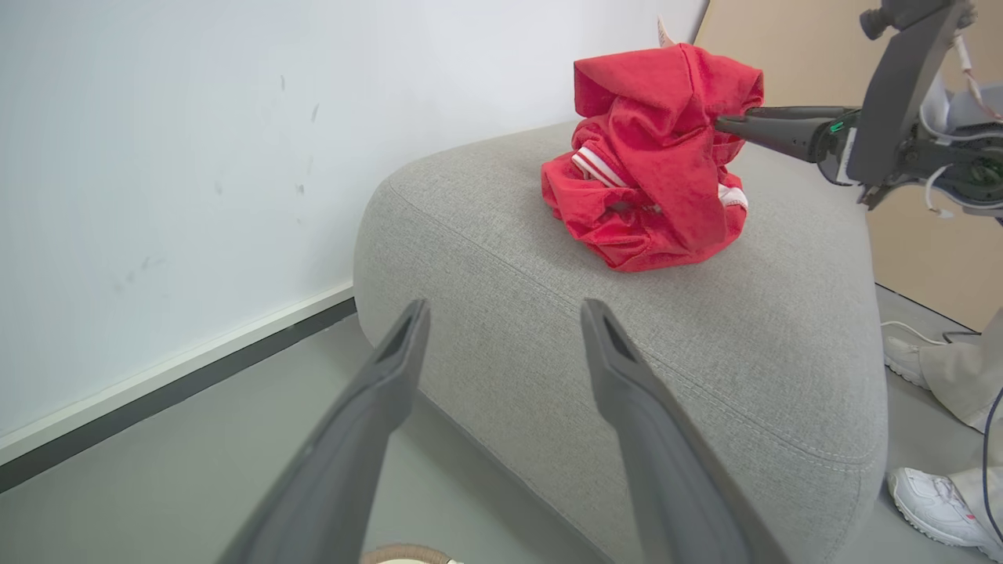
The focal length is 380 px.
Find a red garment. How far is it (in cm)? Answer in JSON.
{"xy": [639, 197], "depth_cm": 30.9}
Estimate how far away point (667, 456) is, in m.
0.069
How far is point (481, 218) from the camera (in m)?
0.362
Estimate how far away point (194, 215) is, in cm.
39.3
